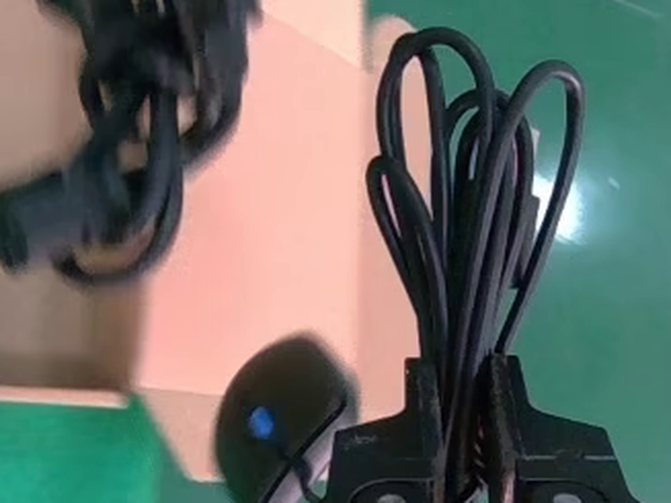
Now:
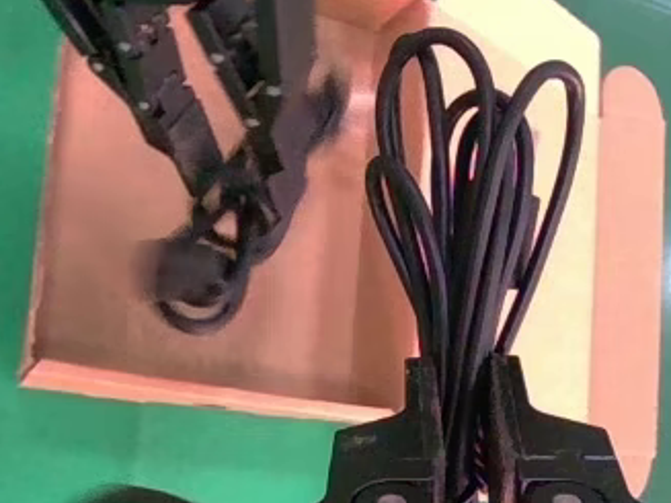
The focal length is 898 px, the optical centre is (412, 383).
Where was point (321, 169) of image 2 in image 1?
[44, 131]
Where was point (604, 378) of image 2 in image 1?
[372, 342]
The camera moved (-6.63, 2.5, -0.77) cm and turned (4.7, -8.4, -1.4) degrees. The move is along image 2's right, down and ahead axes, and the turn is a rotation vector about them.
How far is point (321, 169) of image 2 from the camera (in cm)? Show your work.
Match in image 1: (44, 131)
Lens distortion: small
Without the rotation = (44, 131) rotated by (-4.7, 8.4, 1.4) degrees = (200, 212)
Disparity in x = 200 - 321 = -121 px
Pixels from centre = 200 - 412 = -212 px
Depth = (focal length * move right - pixels from centre * move ahead) / disparity = (898 * (-6.63) - (-212) * (-0.77)) / (-121) = (-5953.74 - 163.24) / (-121) = -6116.98 / (-121) = 50.6 cm
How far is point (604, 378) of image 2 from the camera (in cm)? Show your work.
Match in image 1: (372, 342)
Lens distortion: small
Without the rotation = (372, 342) rotated by (-4.7, 8.4, 1.4) degrees = (504, 416)
Disparity in x = 504 - 604 = -100 px
Pixels from centre = 504 - 412 = 92 px
Depth = (focal length * move right - pixels from centre * move ahead) / disparity = (898 * (-6.63) - 92 * (-0.77)) / (-100) = (-5953.74 - (-70.84)) / (-100) = -5882.9 / (-100) = 58.8 cm
